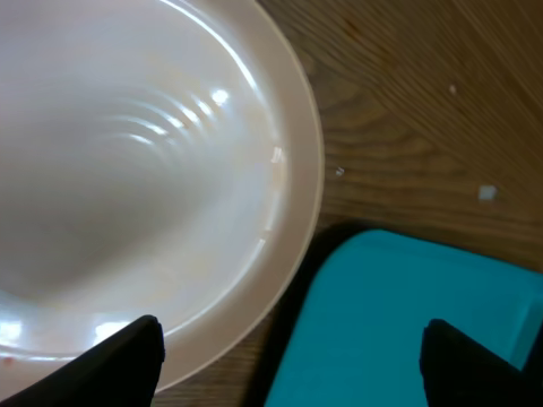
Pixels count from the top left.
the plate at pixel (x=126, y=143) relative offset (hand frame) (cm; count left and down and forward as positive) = (+7.3, -2.5, +8.7)
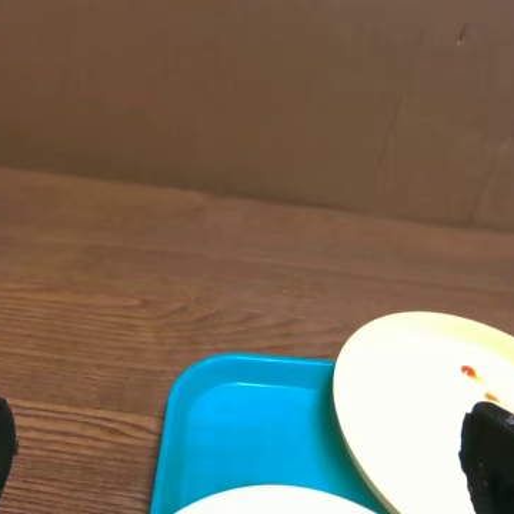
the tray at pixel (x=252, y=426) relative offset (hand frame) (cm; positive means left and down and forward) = (-0.9, +15.5, +14.8)
